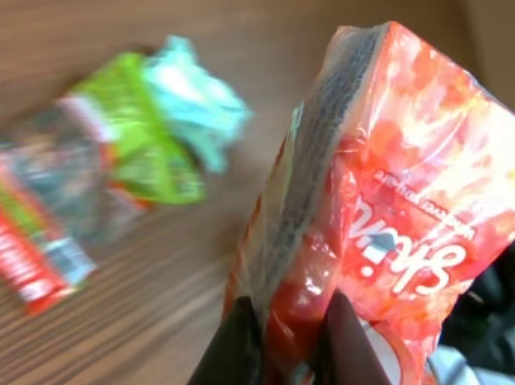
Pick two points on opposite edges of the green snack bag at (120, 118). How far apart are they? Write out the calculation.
Real size ≈ 12.5 cm
Edges: (98, 71), (161, 201)
Size in pixels = √((161 - 98)² + (201 - 71)²) = 144 px
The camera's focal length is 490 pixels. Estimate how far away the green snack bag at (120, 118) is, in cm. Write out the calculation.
Depth = focal length × real size / size in pixels = 490 × 12.5 / 144 = 42.5 cm
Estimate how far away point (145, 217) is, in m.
0.45
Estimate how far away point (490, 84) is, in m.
0.91
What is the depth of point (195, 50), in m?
0.50
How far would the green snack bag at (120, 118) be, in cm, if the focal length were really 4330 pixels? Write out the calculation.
Depth = focal length × real size / size in pixels = 4330 × 12.5 / 144 = 375.9 cm
